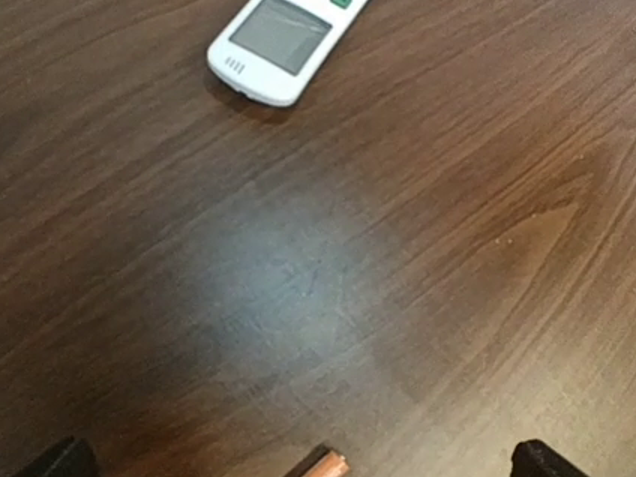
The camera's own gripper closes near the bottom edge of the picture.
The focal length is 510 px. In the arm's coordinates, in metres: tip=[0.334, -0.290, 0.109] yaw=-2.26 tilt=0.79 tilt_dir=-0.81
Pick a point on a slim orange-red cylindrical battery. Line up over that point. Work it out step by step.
Slim orange-red cylindrical battery: pixel (330, 468)
Going straight down, the gripper lands at: (272, 434)
Error right in the picture ≈ 0.023 m
Error up in the picture ≈ -0.014 m
Picture right, in the arm's axes = (cos(yaw), sin(yaw)) = (cos(-2.26), sin(-2.26)) = (-0.636, -0.772)
Picture up, in the arm's axes = (-sin(yaw), cos(yaw)) = (0.772, -0.636)
Move = error right · picture right + error up · picture up = 0.023 · (-0.636, -0.772) + (-0.014) · (0.772, -0.636) = (-0.025, -0.009) m
Goal = tip + move = (0.334, -0.290) + (-0.025, -0.009) = (0.309, -0.299) m
Distance to move = √((-0.025)² + (-0.009)²) = 0.027 m
Lined up already (within 0.02 m)? 0.027 ≥ 0.02, so no
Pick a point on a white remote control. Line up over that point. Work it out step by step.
White remote control: pixel (270, 51)
Going straight down, the gripper lands at: (272, 434)
Error right in the picture ≈ -0.007 m
Error up in the picture ≈ 0.160 m
Picture right, in the arm's axes = (cos(yaw), sin(yaw)) = (cos(-2.26), sin(-2.26)) = (-0.636, -0.772)
Picture up, in the arm's axes = (-sin(yaw), cos(yaw)) = (0.772, -0.636)
Move = error right · picture right + error up · picture up = -0.007 · (-0.636, -0.772) + 0.160 · (0.772, -0.636) = (0.128, -0.096) m
Goal = tip + move = (0.334, -0.290) + (0.128, -0.096) = (0.462, -0.386) m
Distance to move = √(0.128² + (-0.096)²) = 0.160 m
Lined up already (within 0.02 m)? 0.160 ≥ 0.02, so no
